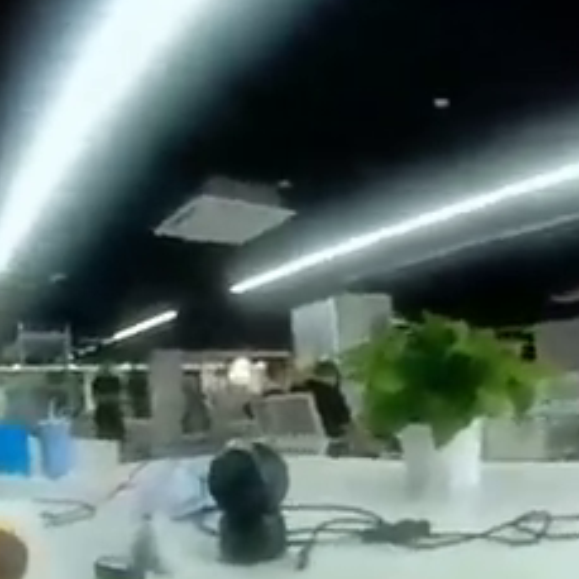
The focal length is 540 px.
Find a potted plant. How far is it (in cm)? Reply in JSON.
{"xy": [436, 372], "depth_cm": 83.5}
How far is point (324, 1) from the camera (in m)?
2.091
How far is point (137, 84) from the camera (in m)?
2.607
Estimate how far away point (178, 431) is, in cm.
526.4
